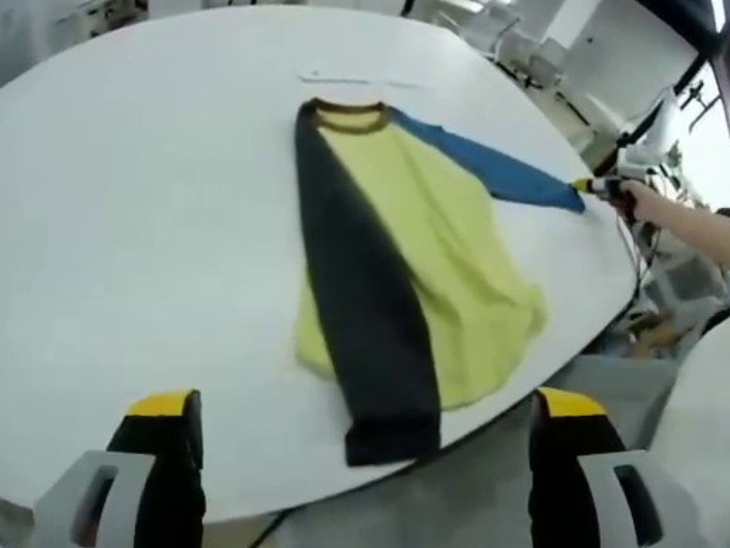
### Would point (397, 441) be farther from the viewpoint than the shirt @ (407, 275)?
No.

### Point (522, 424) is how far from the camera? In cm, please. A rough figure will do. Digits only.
28

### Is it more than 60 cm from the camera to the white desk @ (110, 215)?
No.

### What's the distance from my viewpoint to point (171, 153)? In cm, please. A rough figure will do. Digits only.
31

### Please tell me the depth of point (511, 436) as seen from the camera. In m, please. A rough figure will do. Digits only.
0.27

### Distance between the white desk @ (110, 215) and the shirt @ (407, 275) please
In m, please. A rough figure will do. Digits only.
0.35

